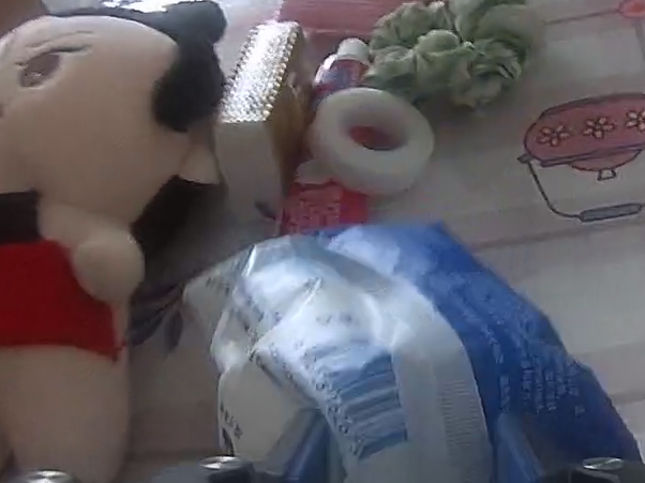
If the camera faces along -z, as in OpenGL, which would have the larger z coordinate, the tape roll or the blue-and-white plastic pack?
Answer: The blue-and-white plastic pack
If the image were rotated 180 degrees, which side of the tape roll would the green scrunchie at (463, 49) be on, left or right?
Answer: Left
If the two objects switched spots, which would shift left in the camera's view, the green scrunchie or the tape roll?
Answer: The green scrunchie
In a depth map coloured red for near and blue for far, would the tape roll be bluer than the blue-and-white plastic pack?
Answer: Yes
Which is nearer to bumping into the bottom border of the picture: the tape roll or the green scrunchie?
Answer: The tape roll
